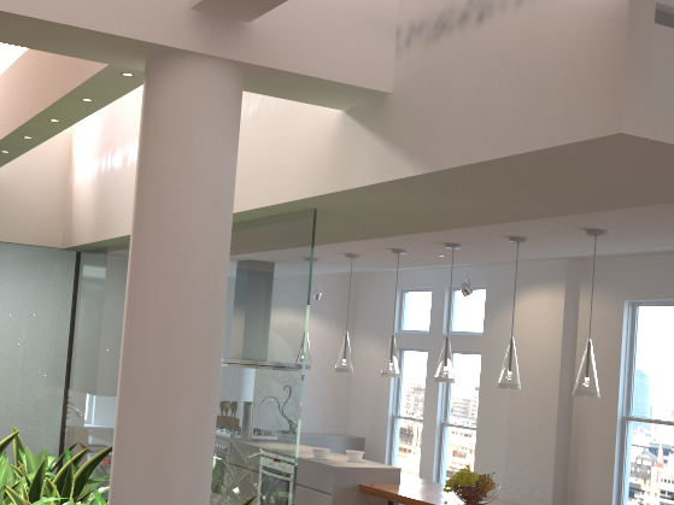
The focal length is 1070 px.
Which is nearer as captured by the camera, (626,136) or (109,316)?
(626,136)

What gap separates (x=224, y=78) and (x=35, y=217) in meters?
4.29

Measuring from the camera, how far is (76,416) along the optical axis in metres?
7.21

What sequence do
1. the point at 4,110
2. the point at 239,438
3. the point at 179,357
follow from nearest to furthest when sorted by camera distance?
the point at 179,357 → the point at 239,438 → the point at 4,110

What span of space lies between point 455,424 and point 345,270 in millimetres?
2098

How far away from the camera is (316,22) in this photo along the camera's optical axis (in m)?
3.61

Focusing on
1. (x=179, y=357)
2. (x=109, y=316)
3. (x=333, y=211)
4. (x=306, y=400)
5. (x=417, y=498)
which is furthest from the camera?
(x=306, y=400)

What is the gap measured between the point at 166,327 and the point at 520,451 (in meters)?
7.24

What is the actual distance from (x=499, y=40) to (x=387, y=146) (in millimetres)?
639

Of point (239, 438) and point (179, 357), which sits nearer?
point (179, 357)

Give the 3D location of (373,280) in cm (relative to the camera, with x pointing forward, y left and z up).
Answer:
(1294, -43, -34)

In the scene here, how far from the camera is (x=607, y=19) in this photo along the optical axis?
283cm

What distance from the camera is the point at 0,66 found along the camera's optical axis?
7.50 m

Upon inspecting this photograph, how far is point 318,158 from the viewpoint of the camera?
13.7 feet

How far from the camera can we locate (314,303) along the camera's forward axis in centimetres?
1290

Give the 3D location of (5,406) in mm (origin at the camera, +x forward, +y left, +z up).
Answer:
(7280, 2294, -1067)

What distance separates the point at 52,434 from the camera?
24.4ft

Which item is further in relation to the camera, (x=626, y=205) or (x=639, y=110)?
(x=626, y=205)

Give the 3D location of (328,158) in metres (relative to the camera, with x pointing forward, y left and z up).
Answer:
(4.09, 0.03, 0.36)

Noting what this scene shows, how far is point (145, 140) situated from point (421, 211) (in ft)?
4.40

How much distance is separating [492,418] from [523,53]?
7.90 metres

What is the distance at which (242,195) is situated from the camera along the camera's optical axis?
477cm

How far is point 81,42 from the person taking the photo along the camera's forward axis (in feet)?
11.1
